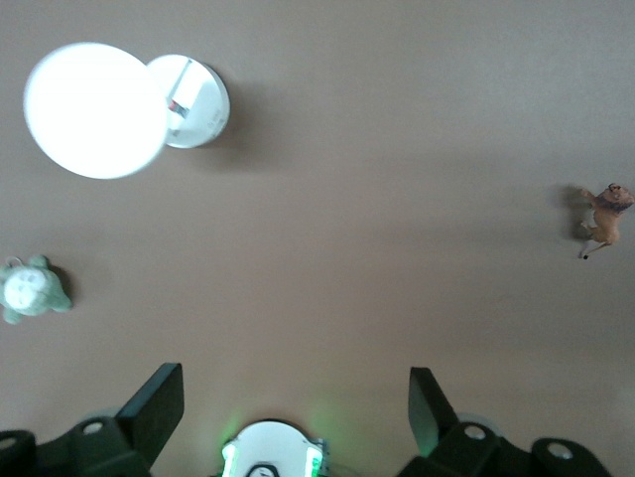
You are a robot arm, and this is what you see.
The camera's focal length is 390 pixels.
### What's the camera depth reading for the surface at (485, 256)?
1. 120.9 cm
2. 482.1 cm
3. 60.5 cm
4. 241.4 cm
3

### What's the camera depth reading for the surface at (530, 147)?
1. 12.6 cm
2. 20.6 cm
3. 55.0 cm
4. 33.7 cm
3

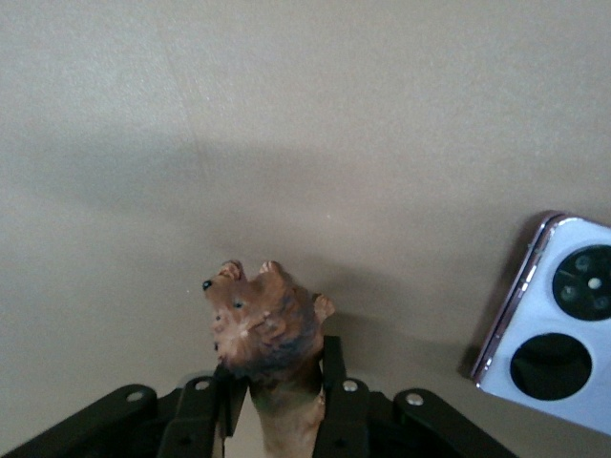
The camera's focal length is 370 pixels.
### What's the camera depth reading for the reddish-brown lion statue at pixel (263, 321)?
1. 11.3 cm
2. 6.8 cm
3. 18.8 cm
1

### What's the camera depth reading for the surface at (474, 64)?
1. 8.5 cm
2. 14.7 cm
2

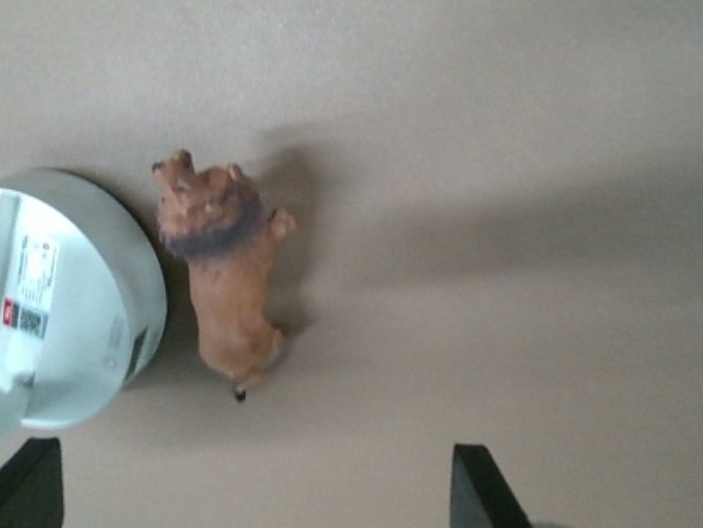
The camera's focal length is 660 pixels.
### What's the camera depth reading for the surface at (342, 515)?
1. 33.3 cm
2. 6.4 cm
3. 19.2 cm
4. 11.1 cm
1

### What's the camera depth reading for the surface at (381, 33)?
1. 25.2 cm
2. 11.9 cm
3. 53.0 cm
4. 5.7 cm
1

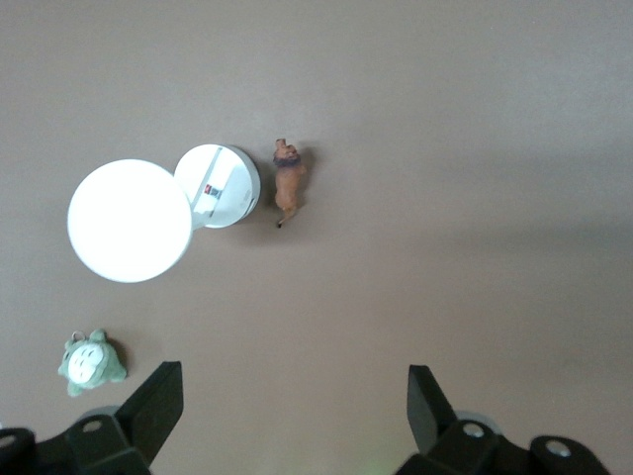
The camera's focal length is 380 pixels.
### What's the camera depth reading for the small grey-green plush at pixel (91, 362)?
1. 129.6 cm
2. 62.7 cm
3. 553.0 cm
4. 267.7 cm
2

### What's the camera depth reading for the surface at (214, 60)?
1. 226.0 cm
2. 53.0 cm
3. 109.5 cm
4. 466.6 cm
2

